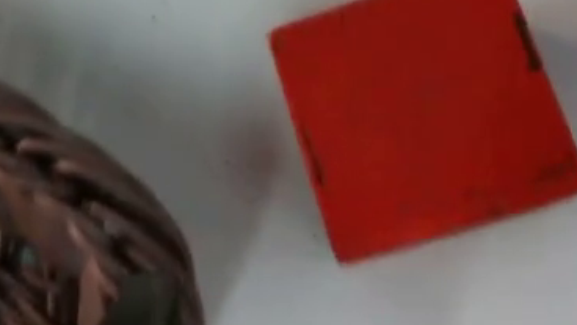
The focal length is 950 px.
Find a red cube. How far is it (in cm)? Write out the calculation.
Pixel: (431, 127)
Endpoints: (303, 153), (543, 70)
Span in the image = √((543 - 303)² + (153 - 70)²) = 254 px
Actual span ≈ 4.8 cm
Depth = focal length · actual span / span in the image = 950 · 4.8 / 254 = 18.0 cm
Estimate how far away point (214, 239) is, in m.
0.236
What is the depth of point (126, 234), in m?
0.173
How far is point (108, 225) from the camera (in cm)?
17.5
